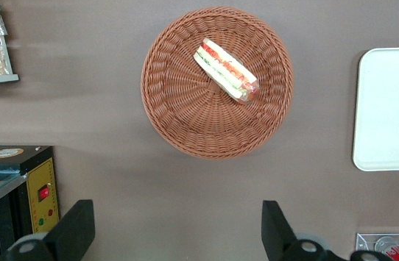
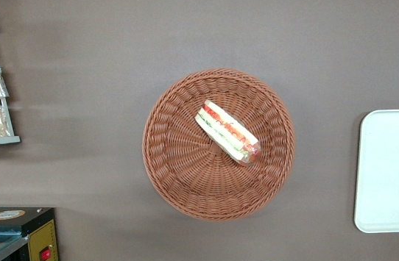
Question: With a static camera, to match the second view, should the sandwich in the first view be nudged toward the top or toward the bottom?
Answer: toward the bottom

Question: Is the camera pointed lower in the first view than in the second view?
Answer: yes

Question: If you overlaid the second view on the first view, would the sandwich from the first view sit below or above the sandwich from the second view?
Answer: above

